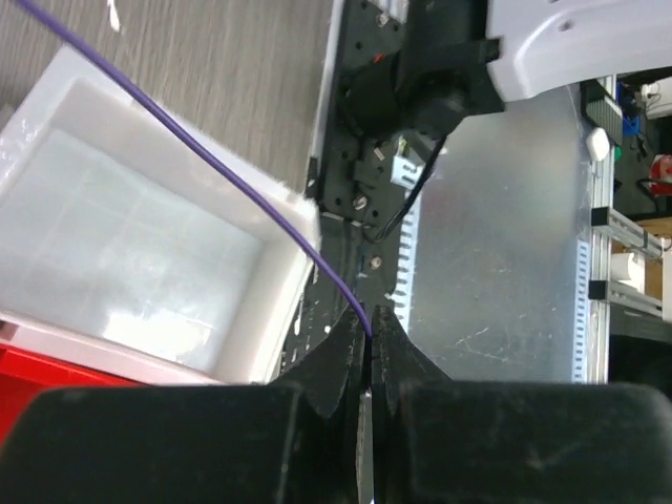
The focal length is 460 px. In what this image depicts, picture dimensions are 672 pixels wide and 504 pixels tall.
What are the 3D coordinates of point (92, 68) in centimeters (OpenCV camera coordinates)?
(-10.6, -8.0, 20.7)

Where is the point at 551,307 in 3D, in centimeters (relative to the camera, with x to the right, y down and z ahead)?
(29.1, 7.4, 58.7)

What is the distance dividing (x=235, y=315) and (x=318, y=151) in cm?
14.8

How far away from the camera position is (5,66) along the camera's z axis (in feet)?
0.84

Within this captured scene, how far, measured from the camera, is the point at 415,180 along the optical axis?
43.9 cm

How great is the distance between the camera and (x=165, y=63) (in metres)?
0.30

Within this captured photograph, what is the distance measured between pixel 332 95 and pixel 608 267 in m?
0.56

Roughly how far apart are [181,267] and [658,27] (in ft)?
1.00

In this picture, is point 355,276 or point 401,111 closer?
point 401,111

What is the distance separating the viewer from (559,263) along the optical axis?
0.60 m

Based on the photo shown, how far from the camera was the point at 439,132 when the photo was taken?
318 millimetres

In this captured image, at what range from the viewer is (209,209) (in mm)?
308

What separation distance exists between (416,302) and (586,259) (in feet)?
1.24

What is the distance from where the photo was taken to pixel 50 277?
259 millimetres

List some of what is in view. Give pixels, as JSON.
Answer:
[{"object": "cable", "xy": [202, 152]}]

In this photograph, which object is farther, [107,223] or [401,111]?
[401,111]

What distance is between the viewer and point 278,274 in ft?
1.00

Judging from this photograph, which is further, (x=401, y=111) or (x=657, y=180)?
(x=657, y=180)
